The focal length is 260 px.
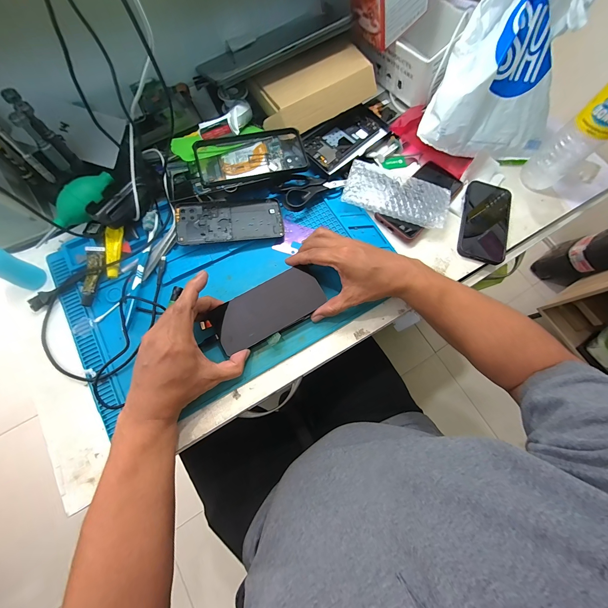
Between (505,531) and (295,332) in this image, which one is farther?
(295,332)

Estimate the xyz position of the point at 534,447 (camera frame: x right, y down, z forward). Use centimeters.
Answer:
(22.9, 14.3, 26.3)

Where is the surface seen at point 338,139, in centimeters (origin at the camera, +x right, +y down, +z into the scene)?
(6.4, -30.6, 49.2)

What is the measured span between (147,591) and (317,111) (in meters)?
0.665

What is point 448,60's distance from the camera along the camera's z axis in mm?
432

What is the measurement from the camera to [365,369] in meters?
0.609

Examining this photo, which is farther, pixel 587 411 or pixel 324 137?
pixel 324 137

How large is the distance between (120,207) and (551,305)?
4.825 ft

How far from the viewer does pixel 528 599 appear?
0.515ft

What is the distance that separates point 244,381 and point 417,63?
590 mm

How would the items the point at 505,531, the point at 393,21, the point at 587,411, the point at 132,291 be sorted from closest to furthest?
1. the point at 505,531
2. the point at 587,411
3. the point at 132,291
4. the point at 393,21

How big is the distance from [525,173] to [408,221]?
0.264m

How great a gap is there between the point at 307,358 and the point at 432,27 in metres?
0.637

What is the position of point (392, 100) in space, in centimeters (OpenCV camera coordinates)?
(18.2, -41.8, 54.4)

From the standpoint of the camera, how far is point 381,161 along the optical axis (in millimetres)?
485

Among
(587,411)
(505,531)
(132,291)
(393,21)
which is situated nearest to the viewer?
(505,531)

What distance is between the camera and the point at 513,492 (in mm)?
213

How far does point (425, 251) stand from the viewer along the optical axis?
441mm

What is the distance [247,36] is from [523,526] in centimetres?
75.8

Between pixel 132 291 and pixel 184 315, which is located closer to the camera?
pixel 184 315

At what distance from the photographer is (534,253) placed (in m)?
1.330

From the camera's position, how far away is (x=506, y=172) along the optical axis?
49.3cm

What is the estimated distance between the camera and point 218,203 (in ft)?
1.404
